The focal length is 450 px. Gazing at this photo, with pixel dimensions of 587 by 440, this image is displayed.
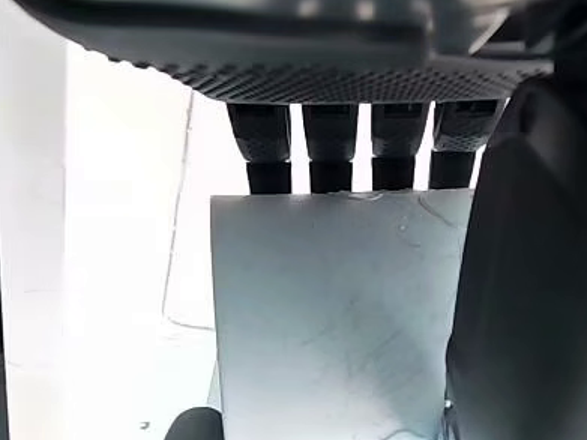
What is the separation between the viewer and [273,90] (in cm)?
7.4

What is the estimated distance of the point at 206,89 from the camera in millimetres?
73

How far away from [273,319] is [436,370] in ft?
0.12

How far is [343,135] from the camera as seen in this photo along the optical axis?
0.11 metres

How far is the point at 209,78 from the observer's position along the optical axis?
6.7cm

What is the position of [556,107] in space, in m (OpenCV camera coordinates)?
(0.027, -0.012, 0.043)

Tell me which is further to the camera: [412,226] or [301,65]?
[412,226]

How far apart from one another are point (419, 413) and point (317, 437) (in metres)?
0.02

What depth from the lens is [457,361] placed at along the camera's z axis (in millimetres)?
70

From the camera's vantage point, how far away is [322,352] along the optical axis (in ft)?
0.32

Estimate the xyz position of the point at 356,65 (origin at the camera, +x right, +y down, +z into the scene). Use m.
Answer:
(0.008, -0.021, 0.059)

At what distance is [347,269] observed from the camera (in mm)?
99

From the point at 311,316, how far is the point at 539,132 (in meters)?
0.07

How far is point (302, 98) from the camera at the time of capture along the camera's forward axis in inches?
3.03

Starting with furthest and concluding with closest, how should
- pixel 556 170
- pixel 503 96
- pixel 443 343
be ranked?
1. pixel 443 343
2. pixel 503 96
3. pixel 556 170

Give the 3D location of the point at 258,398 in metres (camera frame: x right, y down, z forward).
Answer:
(-0.008, 0.040, 0.102)

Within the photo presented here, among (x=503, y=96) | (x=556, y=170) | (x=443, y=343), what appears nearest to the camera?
(x=556, y=170)

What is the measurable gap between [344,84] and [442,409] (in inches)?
2.66

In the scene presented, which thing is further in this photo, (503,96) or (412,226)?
(412,226)

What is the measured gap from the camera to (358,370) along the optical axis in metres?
0.10

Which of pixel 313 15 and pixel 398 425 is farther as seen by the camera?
pixel 398 425

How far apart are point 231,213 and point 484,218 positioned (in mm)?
63

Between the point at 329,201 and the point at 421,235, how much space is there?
0.073ft
